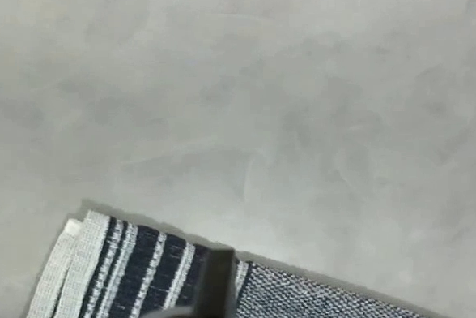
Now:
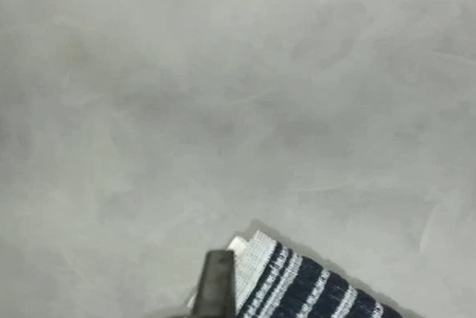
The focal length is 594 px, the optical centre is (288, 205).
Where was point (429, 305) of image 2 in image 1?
[261, 244]
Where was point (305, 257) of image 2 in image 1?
[140, 225]
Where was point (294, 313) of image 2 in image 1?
[140, 278]
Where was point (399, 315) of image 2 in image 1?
[236, 259]
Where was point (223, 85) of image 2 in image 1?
[21, 74]
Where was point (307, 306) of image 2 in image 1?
[151, 269]
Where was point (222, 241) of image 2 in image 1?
[56, 226]
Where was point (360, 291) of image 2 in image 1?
[198, 245]
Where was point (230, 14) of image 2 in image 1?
[11, 0]
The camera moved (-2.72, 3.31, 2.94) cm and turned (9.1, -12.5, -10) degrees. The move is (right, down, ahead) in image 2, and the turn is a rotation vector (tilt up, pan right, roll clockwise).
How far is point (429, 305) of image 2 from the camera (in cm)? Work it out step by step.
In image 1: (261, 244)
Lens distortion: small
Corrected for the turn = (261, 244) rotated by (-9.1, 12.5, 10) degrees = (377, 348)
Parallax in x = 377 − 429 = -52 px
Pixels from centre = 377 − 288 = 89 px
Depth = (focal length × move right − pixels from centre × move ahead) / parallax = (594 × (-2.72) − 89 × 2.94) / (-52) = (-1615.68 − 261.66) / (-52) = -1877.34 / (-52) = 36.1 cm
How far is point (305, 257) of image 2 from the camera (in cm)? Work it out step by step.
In image 1: (140, 225)
Lens distortion: small
Corrected for the turn = (140, 225) rotated by (-9.1, 12.5, 10) degrees = (262, 304)
Parallax in y = 304 − 257 = 47 px
Pixels from centre = 304 − 205 = 99 px
Depth = (focal length × move down − pixels from centre × move ahead) / parallax = (594 × 3.31 − 99 × 2.94) / 47 = (1966.14 − 291.06) / 47 = 1675.08 / 47 = 35.6 cm
